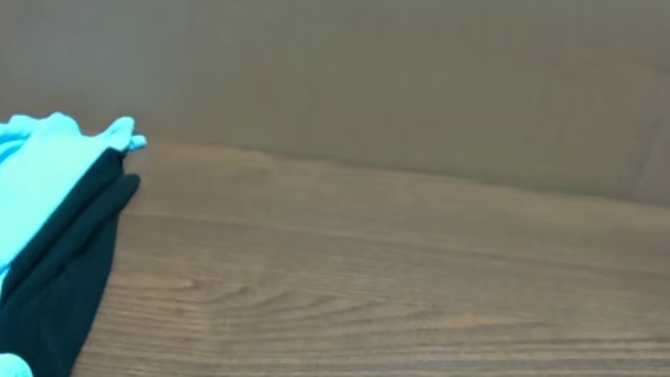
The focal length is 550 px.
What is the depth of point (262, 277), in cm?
40.8
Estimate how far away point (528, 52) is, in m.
0.56
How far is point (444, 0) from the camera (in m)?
0.54
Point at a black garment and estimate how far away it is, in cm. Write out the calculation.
Position in the image: (59, 270)
Opposite edges: (25, 246), (104, 283)
Span in pixels = sqrt((104 - 25)^2 + (283 - 246)^2) = 87 px
Physical span ≈ 6.3 cm
Distance from the camera = focal length * physical span / span in pixels = 550 * 6.3 / 87 = 39.8 cm
